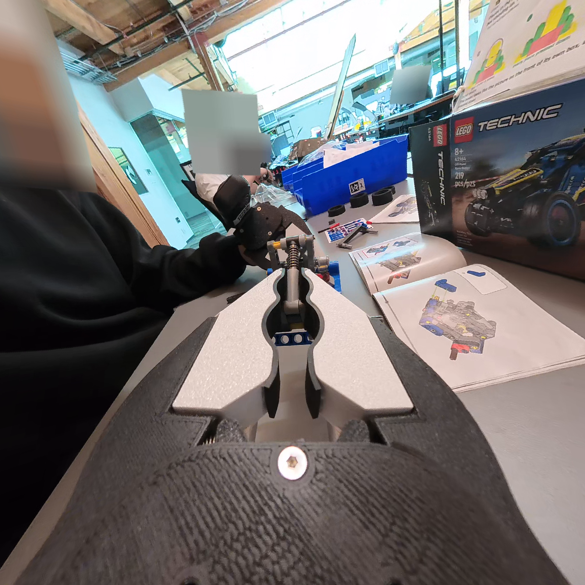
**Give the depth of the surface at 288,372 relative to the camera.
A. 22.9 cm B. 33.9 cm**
A. 22.9 cm

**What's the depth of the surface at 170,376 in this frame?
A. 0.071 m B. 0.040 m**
A. 0.071 m

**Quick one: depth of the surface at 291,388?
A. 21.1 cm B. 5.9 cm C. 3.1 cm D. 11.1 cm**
A. 21.1 cm

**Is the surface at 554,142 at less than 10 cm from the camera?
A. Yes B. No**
B. No

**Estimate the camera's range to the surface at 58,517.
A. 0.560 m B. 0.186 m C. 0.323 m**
B. 0.186 m

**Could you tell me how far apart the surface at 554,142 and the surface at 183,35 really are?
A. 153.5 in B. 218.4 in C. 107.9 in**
B. 218.4 in

